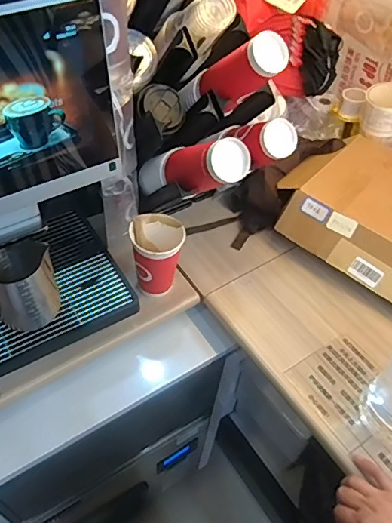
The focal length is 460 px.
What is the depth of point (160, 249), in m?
0.724
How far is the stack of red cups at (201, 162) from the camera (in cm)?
75.7
